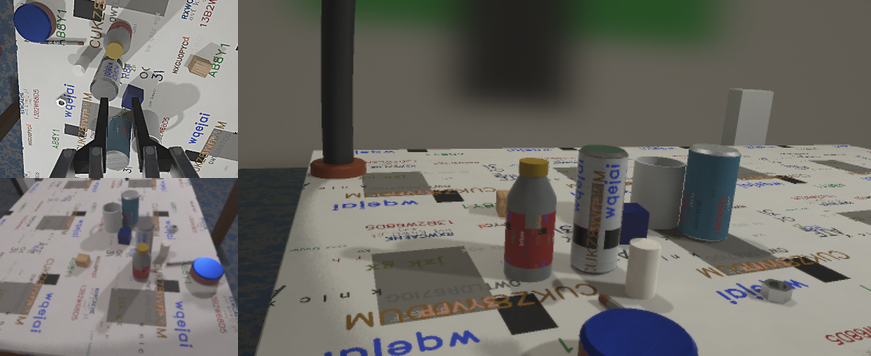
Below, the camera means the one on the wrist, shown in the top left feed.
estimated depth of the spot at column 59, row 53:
18.4 inches
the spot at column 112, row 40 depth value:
12.7 inches
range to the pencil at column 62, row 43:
17.4 inches
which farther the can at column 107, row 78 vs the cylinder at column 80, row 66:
the cylinder
